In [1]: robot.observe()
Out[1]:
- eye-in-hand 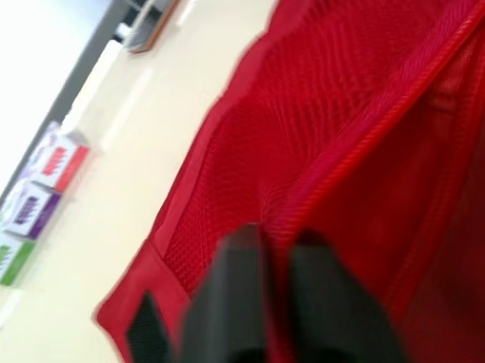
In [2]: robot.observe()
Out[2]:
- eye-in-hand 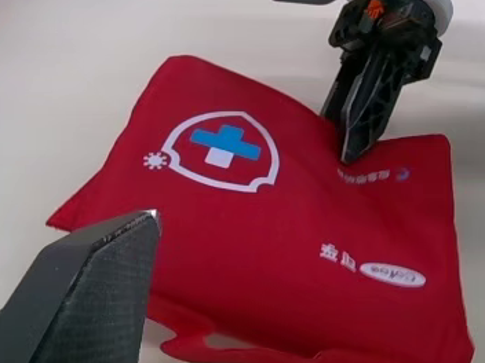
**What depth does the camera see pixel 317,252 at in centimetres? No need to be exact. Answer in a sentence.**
The camera sees pixel 317,252 at a depth of 23 cm.

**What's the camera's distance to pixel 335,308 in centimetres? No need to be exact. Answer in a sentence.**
The camera is separated from pixel 335,308 by 22 cm.

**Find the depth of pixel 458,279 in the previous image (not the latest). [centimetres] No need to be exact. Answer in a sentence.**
Measured from the camera, pixel 458,279 in the previous image (not the latest) is 11 cm away.

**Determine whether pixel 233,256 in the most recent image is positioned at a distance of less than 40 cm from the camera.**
yes

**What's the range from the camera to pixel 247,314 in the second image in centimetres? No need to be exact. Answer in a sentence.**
The picture puts pixel 247,314 in the second image at a depth of 22 cm.

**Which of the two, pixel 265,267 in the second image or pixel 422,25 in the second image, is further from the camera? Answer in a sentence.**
Of the pair pixel 265,267 in the second image and pixel 422,25 in the second image, the one farther out is pixel 422,25 in the second image.

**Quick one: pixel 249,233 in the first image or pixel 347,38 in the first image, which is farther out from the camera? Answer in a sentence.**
For pixel 347,38 in the first image versus pixel 249,233 in the first image, the deeper object is pixel 347,38 in the first image.

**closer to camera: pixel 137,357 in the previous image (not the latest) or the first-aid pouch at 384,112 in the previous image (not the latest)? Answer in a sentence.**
Out of pixel 137,357 in the previous image (not the latest) and the first-aid pouch at 384,112 in the previous image (not the latest), closest to the camera is the first-aid pouch at 384,112 in the previous image (not the latest).

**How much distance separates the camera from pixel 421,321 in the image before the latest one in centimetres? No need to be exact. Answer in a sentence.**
The distance between the lens and pixel 421,321 in the image before the latest one is 11 cm.

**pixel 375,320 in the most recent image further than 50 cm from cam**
no

